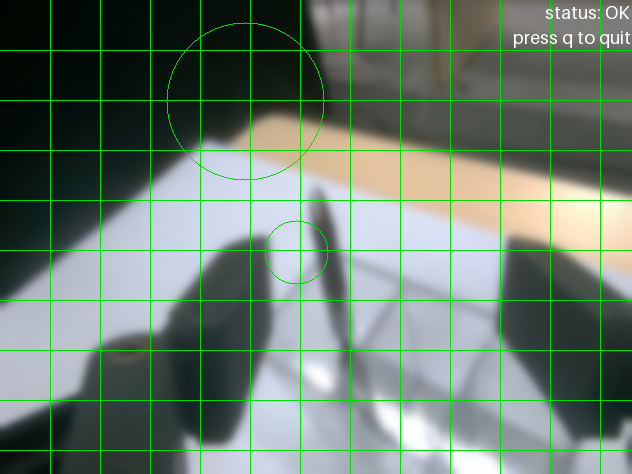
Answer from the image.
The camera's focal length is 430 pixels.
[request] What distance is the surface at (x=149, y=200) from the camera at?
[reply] 47.1 cm.
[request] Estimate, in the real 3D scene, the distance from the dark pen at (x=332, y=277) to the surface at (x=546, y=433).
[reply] 14.7 cm.
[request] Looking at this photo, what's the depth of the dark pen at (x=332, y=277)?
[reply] 20.5 cm.
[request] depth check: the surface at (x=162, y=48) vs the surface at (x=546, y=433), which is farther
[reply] The surface at (x=162, y=48).
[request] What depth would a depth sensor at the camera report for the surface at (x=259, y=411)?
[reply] 27.8 cm.
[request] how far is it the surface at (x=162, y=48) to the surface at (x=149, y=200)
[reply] 86.3 cm.
